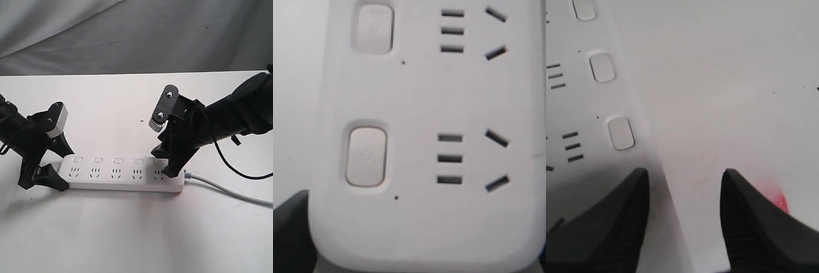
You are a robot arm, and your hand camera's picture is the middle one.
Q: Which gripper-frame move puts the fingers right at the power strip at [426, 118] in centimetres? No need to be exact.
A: 0 to the left, then 4 up, then 0 forward
